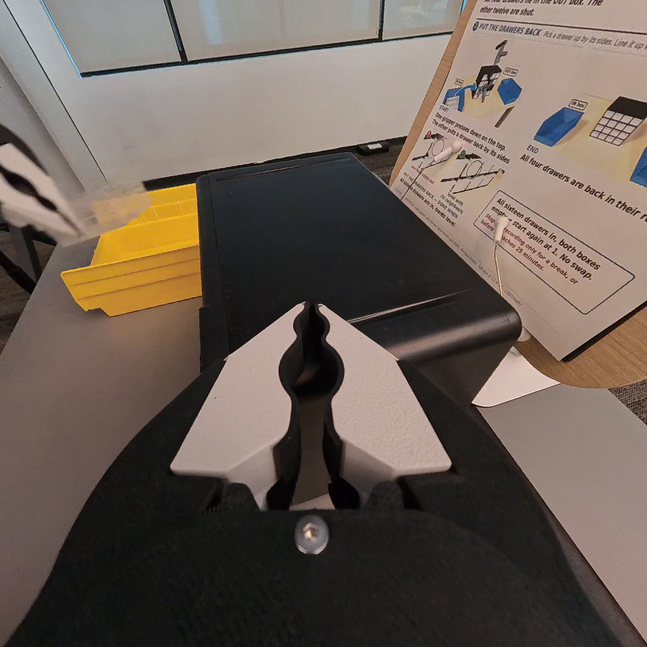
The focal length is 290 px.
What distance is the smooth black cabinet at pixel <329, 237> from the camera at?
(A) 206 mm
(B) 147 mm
(A)
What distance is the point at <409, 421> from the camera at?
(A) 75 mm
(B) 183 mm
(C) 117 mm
(A)
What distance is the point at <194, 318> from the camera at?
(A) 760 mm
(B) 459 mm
(B)
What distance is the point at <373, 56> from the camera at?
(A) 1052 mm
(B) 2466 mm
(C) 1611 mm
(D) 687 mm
(B)
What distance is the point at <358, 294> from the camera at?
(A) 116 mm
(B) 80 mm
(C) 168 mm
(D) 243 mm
(C)
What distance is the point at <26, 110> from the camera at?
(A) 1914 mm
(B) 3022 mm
(A)
